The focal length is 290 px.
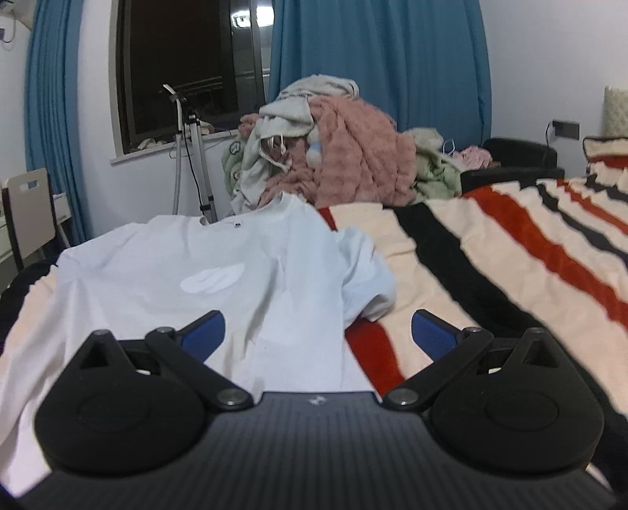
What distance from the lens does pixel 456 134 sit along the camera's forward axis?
1628 mm

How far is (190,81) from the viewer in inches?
56.89

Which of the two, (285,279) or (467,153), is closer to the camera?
(285,279)

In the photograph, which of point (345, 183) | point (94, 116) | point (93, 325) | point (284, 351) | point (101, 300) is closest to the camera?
point (284, 351)

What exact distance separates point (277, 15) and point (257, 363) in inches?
65.21

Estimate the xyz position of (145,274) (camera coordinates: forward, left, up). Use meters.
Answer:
(0.395, 0.271, -0.049)

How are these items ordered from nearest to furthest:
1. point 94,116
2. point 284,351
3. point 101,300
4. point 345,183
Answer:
point 284,351, point 101,300, point 345,183, point 94,116

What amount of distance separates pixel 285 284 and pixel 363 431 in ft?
1.031

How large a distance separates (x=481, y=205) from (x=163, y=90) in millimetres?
1787

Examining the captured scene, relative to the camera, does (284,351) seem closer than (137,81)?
Yes

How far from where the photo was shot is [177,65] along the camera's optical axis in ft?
4.541

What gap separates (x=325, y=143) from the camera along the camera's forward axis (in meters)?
1.009

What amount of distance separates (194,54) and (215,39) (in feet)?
0.512

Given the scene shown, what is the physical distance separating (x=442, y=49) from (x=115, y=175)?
84.89 inches

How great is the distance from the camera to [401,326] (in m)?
0.296

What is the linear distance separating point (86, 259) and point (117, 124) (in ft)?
4.733

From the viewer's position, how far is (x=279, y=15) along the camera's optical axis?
3.946ft

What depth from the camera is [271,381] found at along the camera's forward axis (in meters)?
0.214

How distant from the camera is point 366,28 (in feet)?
4.315

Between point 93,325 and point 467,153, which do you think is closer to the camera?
point 93,325

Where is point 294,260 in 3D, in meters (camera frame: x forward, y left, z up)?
(0.407, 0.035, -0.024)

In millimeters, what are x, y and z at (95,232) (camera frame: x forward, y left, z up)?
(1501, 1466, 71)

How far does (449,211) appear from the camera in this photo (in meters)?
0.533
